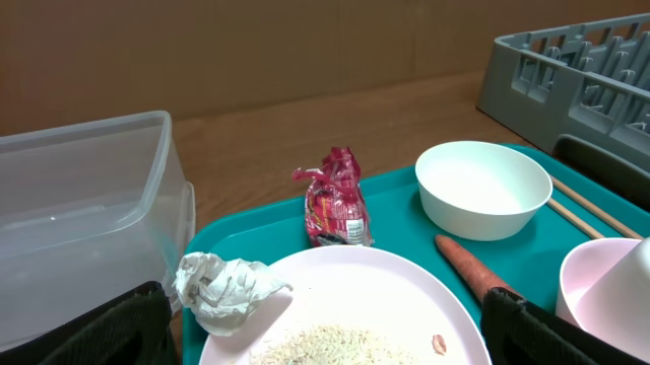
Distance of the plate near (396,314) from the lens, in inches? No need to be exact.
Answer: Depth: 10 inches.
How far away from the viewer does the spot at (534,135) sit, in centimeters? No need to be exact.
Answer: I'd estimate 43 centimeters.
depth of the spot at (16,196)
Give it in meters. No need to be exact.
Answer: It's 0.36 meters away.
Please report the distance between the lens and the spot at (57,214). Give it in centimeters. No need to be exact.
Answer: The camera is 38 centimeters from the spot at (57,214).
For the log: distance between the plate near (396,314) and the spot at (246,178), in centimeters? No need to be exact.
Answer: Around 26 centimeters, point to point.
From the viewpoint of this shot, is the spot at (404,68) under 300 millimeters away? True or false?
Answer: false
